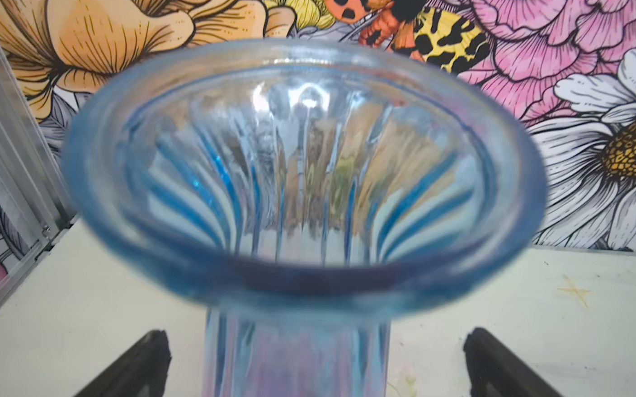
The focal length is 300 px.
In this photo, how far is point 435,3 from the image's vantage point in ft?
0.75

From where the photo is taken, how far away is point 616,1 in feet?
0.74

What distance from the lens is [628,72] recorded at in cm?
25.7

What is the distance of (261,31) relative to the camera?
0.25 meters

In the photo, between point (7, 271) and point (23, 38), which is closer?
point (23, 38)

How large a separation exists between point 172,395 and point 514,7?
37.2cm

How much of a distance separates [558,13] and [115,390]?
33.5 centimetres

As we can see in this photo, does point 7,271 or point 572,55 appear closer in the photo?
point 572,55

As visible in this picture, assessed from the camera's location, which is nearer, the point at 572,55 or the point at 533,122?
the point at 572,55

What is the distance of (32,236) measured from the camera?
33.5cm

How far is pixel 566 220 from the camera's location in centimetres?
36.1

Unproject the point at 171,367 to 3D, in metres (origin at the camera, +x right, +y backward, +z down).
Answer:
(-0.110, -0.237, 0.117)

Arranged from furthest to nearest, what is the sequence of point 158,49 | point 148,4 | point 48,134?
point 48,134 → point 158,49 → point 148,4

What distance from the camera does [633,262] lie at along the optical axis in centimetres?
35.1

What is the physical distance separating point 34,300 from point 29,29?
0.21m

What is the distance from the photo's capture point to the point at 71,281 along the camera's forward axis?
28.0 cm

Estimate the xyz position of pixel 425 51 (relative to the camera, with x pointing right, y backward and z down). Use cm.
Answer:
(9.2, -25.2, -11.8)

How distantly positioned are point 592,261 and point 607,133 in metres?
0.14

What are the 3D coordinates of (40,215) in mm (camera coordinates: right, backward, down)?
(-301, -334, 16)

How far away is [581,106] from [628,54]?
47mm

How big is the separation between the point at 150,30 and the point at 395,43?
20.7 centimetres

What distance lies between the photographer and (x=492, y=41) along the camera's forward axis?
245 millimetres

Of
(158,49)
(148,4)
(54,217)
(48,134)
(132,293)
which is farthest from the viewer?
(54,217)
